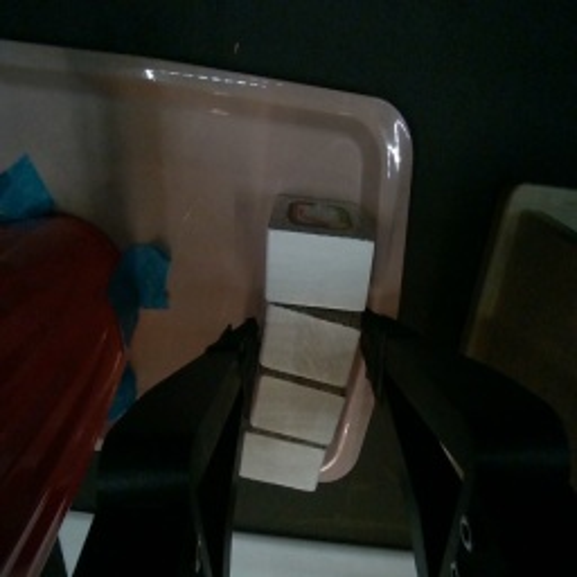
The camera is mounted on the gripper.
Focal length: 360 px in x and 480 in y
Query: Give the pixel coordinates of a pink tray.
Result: (388,158)
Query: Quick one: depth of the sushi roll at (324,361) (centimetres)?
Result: I can't find the sushi roll in this picture.
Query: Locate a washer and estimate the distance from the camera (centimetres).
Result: I can't answer that: there isn't a washer in the photo.
